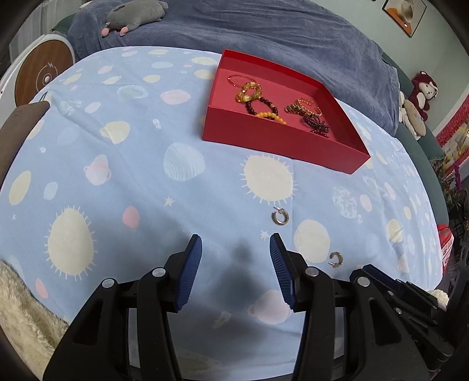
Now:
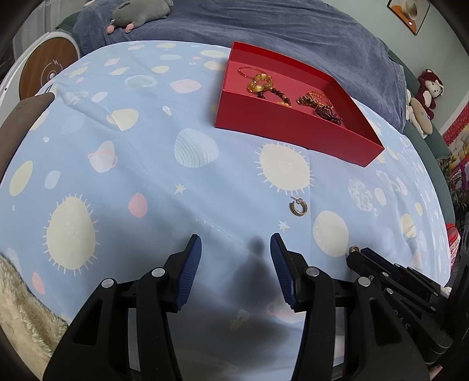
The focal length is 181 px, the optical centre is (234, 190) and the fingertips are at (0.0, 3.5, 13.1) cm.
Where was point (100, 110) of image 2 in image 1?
[94, 122]
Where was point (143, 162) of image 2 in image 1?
[134, 176]
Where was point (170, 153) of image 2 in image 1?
[159, 167]
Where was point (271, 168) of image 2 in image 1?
[254, 180]
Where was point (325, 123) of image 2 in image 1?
[311, 136]
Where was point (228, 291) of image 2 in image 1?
[211, 295]
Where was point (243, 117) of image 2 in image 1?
[229, 131]
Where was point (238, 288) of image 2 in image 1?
[220, 292]
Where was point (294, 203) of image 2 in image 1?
[276, 213]
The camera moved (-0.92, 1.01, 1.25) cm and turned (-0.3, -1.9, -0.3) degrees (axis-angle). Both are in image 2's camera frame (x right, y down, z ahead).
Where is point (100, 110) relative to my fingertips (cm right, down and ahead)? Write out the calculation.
Match in image 1: (94, 122)
Lens distortion: too large to triangulate
Estimated depth ≈ 16.9 cm
Right of the camera ≈ -17.3 cm
Down from the camera ≈ -10.3 cm
From the fingertips = (right, down, depth) - fingertips = (-17.3, -10.3, 16.9) - (0.0, 3.5, 13.1) = (-17.3, -13.8, 3.8) cm
Between the fingers? no
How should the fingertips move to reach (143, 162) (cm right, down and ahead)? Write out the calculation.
Match in image 1: (134, 176)
Lens distortion: too large to triangulate
Estimated depth ≈ 14.9 cm
Right of the camera ≈ -8.4 cm
Down from the camera ≈ -2.6 cm
From the fingertips = (right, down, depth) - fingertips = (-8.4, -2.6, 14.9) - (0.0, 3.5, 13.1) = (-8.4, -6.1, 1.8) cm
Between the fingers? no
